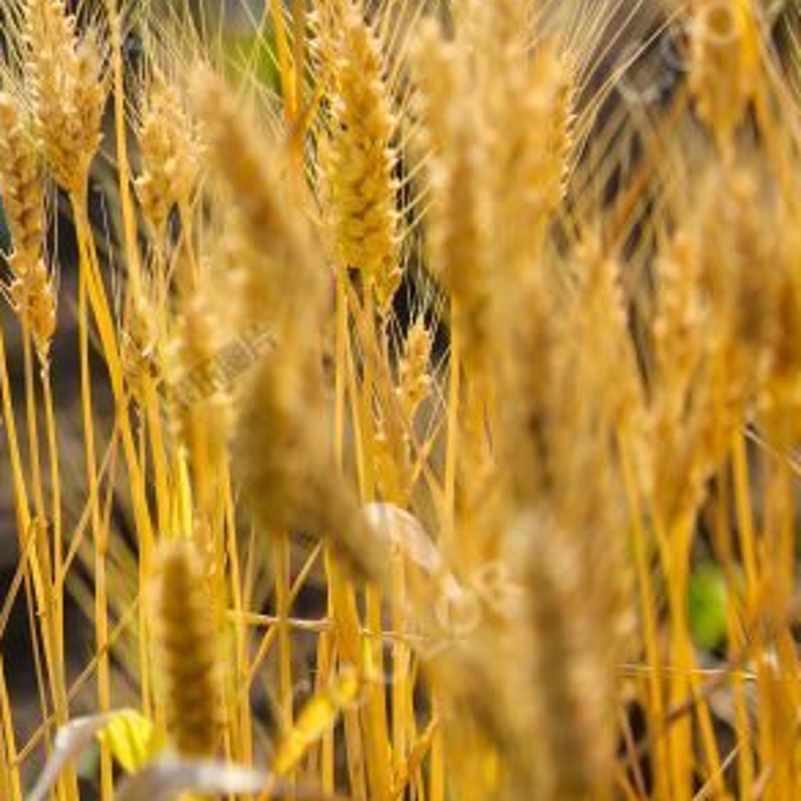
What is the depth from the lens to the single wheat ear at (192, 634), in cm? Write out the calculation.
Opposite edges: (177, 539), (198, 758)
Actual span parallel to the image plane ≈ 5.6 cm
Apparent span = √((198 − 177)² + (758 − 539)²) = 220 px
Focal length ≈ 9380 px
Distance = focal length × actual span ÷ apparent span = 9380 × 5.6 ÷ 220 = 238.8 cm
